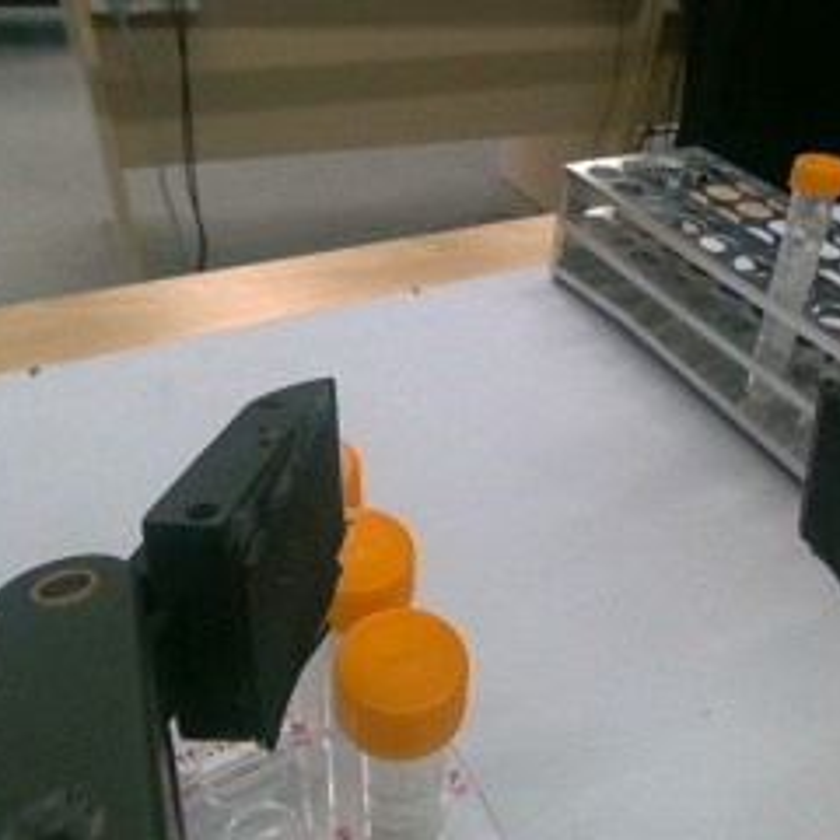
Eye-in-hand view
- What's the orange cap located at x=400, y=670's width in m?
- Maybe 0.020 m.
